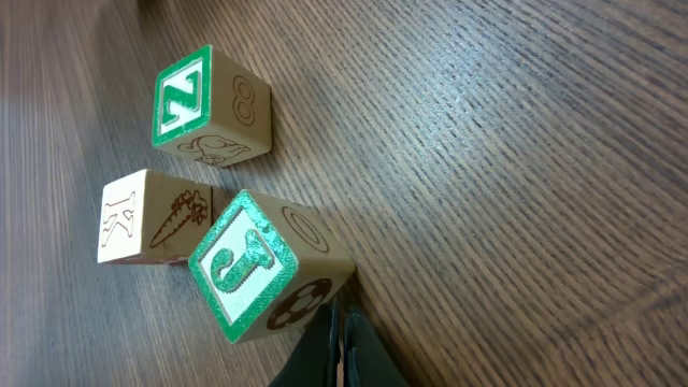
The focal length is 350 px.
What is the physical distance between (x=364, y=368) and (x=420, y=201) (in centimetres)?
5.3

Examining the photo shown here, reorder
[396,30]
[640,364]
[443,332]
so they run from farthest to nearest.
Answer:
1. [396,30]
2. [443,332]
3. [640,364]

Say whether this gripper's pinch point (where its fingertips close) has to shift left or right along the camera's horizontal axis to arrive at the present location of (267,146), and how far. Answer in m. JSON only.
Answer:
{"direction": "left", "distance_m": 0.028}

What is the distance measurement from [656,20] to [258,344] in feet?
0.47

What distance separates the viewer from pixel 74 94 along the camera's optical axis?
0.24m

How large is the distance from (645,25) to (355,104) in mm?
77

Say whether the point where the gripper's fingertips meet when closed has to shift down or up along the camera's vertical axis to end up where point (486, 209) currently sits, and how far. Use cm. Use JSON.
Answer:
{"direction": "up", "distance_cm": 3.0}

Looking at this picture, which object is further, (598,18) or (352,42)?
(352,42)

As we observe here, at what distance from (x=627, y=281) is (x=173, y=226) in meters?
0.13

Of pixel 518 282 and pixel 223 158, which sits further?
pixel 223 158

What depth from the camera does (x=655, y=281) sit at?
0.239 ft

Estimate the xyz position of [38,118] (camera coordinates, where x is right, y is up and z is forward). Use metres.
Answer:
(-0.230, 0.056, 0.263)

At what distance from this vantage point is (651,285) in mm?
73

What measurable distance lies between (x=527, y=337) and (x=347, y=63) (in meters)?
0.10

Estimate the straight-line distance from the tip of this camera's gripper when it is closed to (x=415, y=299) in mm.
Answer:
22

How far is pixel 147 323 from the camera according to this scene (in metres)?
0.15

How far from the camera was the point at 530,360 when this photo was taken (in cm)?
8.1

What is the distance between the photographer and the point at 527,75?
0.305 feet

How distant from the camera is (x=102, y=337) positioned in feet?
0.55

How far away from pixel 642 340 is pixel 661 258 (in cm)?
1.8

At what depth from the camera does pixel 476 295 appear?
89 mm

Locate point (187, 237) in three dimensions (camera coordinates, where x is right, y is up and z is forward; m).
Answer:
(-0.058, -0.017, 0.131)

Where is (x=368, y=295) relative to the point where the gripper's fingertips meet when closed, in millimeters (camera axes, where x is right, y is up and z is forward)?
(8, 4, 9)

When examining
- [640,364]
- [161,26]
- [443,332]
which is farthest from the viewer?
[161,26]

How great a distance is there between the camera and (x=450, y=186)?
98 mm

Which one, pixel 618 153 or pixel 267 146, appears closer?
pixel 618 153

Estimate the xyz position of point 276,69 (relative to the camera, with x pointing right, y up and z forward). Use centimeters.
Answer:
(-2.6, 5.0, 14.1)
